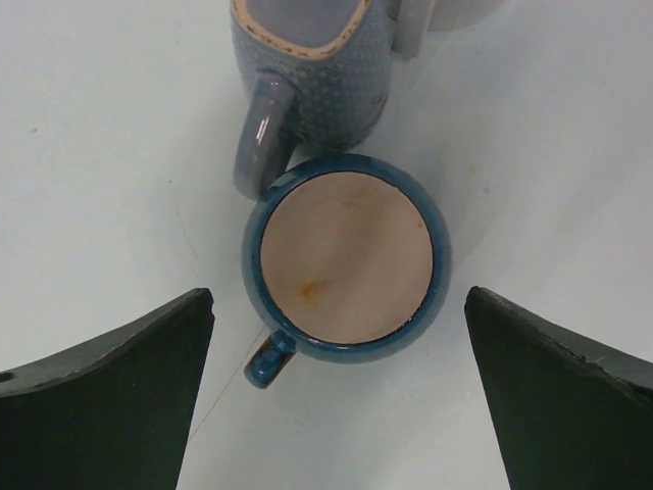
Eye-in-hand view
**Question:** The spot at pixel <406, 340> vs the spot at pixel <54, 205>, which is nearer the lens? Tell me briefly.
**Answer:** I'd say the spot at pixel <406, 340>.

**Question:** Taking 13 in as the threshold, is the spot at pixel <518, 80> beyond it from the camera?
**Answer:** nope

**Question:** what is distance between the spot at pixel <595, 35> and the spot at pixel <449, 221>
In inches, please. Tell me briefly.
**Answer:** Looks like 4.8 in.

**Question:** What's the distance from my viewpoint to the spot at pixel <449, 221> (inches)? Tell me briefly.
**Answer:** Roughly 8.6 in from the viewpoint.

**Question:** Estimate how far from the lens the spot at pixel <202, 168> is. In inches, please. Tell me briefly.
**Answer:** I'd say 8.9 in.

